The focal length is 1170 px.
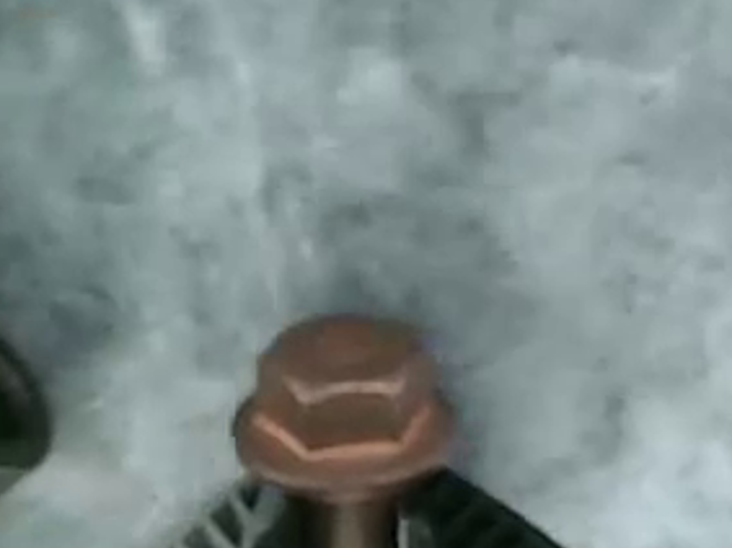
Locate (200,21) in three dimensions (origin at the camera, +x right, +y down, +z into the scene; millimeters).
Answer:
(-15, -23, 108)

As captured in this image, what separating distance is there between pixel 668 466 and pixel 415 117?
1.76 inches

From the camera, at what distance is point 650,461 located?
11.9cm

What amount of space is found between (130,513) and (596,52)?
2.67 inches

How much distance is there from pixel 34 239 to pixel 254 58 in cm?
2.8

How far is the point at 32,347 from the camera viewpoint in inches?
4.74

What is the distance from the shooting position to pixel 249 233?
114mm

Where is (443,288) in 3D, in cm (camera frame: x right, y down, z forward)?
(0.8, 0.1, 11.4)

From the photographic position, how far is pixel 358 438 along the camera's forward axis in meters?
0.10

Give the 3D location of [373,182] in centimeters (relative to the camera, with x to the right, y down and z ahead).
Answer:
(0.1, -0.9, 11.2)

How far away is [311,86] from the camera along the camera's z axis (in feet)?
0.36

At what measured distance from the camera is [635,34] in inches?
4.12

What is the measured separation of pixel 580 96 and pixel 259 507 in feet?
0.16

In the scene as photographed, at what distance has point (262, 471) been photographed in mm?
107

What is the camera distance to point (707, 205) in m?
0.11

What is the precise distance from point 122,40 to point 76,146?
11mm

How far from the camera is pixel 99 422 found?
12.2 cm

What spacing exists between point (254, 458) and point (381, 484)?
12 millimetres
